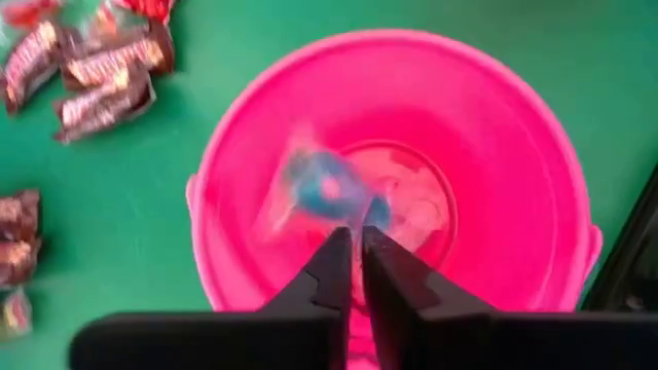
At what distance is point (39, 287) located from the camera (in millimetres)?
278

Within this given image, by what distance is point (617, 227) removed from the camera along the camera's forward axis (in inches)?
8.33

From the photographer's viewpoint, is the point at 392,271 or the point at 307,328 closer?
the point at 307,328

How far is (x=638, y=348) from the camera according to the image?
35 millimetres

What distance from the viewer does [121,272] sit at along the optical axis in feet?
0.878

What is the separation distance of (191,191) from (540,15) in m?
0.256

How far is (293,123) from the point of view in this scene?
15.0 centimetres

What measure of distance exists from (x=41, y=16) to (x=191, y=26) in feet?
0.467

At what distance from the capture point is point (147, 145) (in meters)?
0.275

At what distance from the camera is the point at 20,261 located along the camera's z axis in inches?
10.17

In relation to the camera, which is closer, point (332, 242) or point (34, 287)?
point (332, 242)

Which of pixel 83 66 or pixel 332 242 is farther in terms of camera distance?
pixel 83 66

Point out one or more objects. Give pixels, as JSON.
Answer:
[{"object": "clear-wrapped sweet", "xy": [324, 190]}]

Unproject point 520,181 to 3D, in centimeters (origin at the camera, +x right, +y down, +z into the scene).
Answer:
(7.6, -0.1, 13.2)

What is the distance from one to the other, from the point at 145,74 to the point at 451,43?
0.223 metres

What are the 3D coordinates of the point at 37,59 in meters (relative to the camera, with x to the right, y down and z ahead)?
(-0.241, -0.103, 0.275)

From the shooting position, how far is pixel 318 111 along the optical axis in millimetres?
150

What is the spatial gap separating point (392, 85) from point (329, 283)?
0.103m
